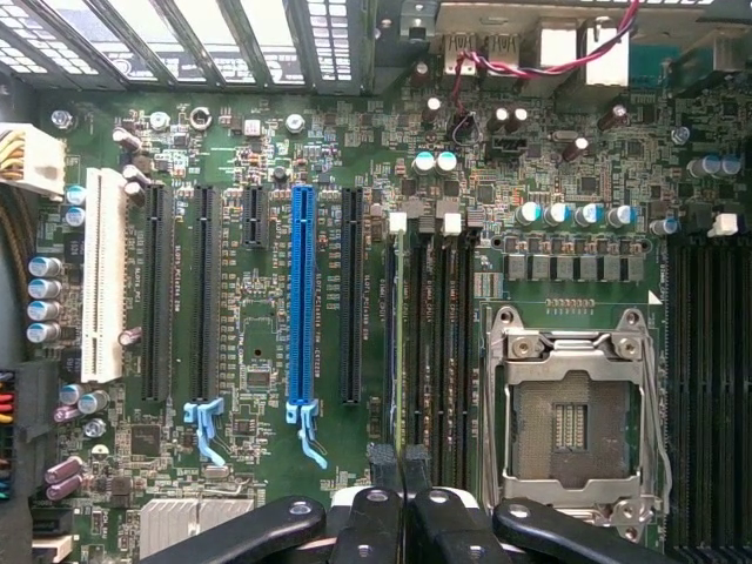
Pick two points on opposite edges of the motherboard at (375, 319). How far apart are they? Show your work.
True size ≈ 27.5 cm
Edges: (29, 329), (669, 312)
Apparent size = √((669 − 29)² + (329 − 312)²) = 640 px
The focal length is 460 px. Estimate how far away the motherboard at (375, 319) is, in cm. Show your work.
Distance from the camera = focal length × true size ÷ apparent size = 460 × 27.5 ÷ 640 = 19.8 cm
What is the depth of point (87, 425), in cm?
19.4
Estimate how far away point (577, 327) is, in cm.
20.3
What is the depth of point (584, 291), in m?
0.204
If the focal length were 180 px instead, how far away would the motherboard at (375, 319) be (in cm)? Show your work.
Distance from the camera = focal length × true size ÷ apparent size = 180 × 27.5 ÷ 640 = 7.7 cm
